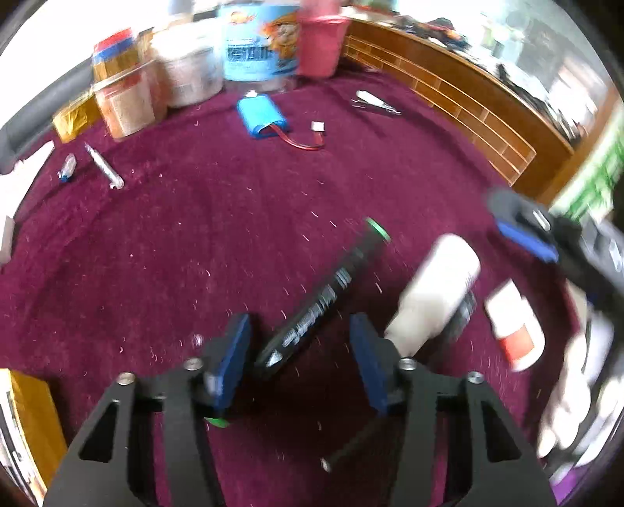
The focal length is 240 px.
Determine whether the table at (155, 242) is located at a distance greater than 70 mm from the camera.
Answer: Yes
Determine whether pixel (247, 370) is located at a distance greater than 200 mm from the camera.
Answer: No
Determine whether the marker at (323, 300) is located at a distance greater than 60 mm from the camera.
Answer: Yes
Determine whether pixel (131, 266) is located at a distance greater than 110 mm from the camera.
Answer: Yes
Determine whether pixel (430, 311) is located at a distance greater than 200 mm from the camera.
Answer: No
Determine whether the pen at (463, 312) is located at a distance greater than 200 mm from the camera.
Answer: No
